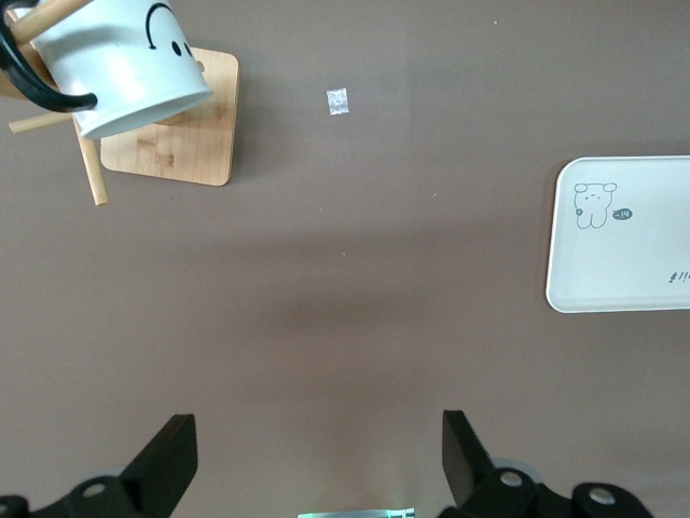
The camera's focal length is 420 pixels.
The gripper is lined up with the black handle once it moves 16 cm left and 15 cm up.
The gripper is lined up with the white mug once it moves 13 cm left and 18 cm up.
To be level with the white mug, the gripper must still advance 10 cm.
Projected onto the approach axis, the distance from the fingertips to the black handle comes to 8 cm.
